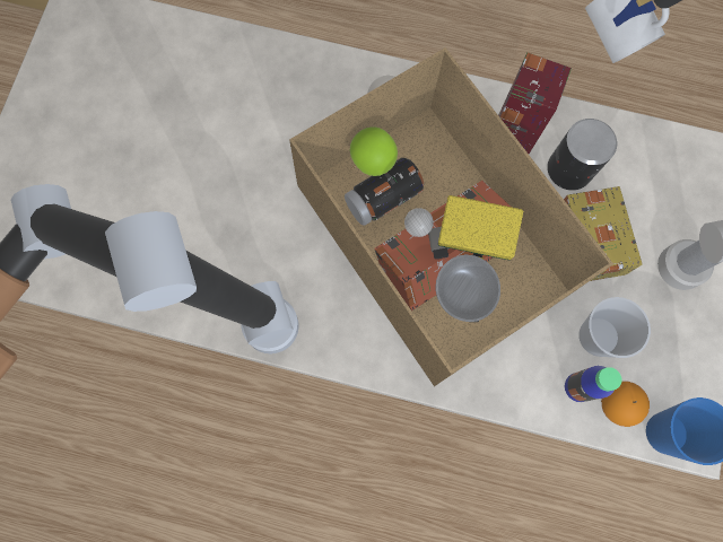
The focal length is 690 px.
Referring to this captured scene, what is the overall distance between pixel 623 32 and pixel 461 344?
542mm

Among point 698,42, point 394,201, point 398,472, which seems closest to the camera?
point 394,201

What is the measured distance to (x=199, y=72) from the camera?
3.771 feet

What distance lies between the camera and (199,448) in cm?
178.2

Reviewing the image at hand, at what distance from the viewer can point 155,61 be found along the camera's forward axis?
1.153 meters

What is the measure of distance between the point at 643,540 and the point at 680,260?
1024 mm

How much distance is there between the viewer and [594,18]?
1.097 metres

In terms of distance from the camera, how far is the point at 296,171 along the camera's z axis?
3.384 feet

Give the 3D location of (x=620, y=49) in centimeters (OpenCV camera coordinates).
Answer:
(40.4, -34.6, 108.2)

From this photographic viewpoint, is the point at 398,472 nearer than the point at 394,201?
No

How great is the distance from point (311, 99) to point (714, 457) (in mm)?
795

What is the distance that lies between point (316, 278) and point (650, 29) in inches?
25.04

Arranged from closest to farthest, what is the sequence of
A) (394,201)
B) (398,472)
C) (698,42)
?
(394,201), (398,472), (698,42)

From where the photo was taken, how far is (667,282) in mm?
1071

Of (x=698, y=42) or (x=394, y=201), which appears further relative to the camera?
(x=698, y=42)

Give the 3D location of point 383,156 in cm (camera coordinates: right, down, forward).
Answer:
(3.2, -16.6, 100.1)

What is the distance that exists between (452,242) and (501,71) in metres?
1.315

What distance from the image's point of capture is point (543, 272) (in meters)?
1.073

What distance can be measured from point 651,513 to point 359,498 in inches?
29.24

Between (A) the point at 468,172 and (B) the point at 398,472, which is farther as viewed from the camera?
(B) the point at 398,472

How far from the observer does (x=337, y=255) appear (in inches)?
42.32

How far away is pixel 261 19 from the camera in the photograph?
210.5 cm

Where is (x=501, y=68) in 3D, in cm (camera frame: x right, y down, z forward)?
(41.8, -60.9, 208.1)
